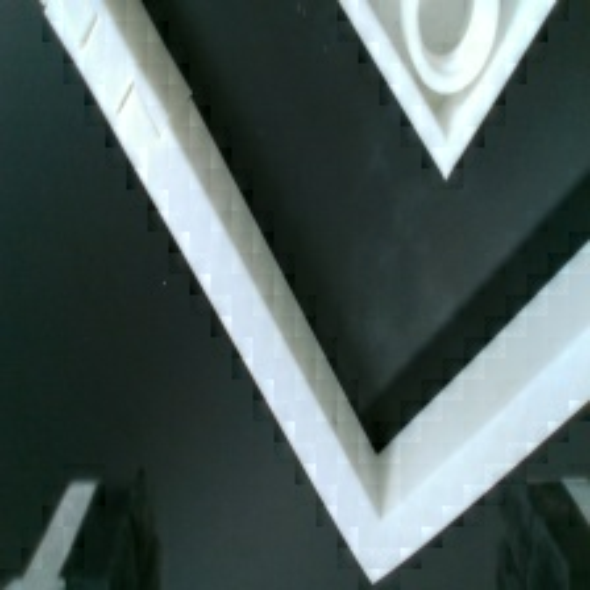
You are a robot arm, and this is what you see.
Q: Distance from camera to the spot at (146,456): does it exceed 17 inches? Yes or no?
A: no
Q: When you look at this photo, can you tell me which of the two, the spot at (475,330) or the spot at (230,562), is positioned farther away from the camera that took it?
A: the spot at (230,562)
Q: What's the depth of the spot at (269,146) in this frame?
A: 7.9 inches
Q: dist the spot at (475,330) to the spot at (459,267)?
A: 0.9 inches
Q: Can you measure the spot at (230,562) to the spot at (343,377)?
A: 4.3 inches
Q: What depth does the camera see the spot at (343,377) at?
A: 9.0 inches
